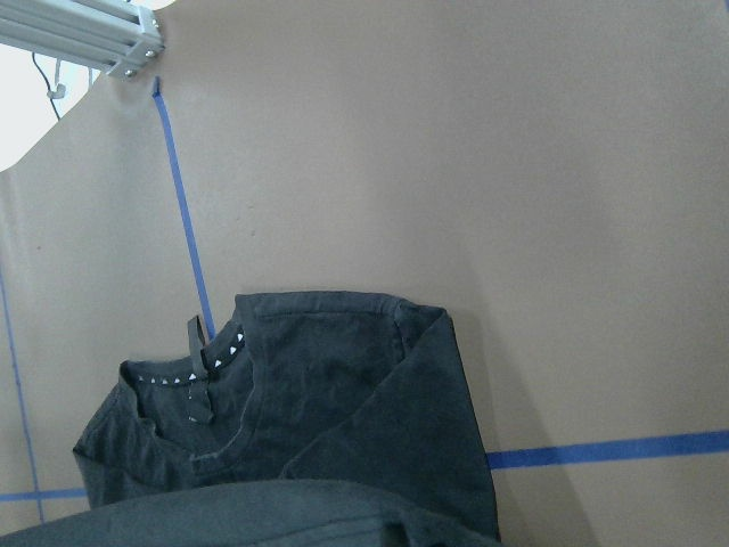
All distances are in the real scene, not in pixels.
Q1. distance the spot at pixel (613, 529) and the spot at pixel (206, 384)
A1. roughly 12 inches

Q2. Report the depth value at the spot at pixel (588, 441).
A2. roughly 11 inches

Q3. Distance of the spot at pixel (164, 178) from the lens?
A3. roughly 19 inches

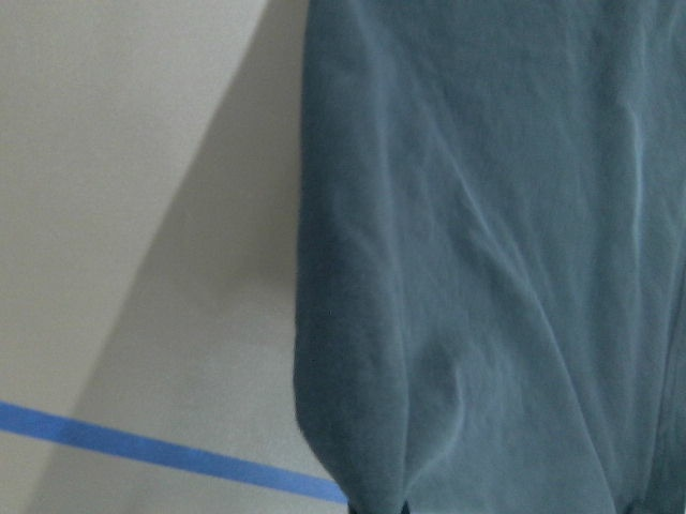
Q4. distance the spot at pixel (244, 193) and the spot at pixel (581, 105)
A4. roughly 7 inches

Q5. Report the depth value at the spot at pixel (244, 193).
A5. roughly 8 inches

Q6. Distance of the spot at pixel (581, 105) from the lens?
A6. roughly 10 inches

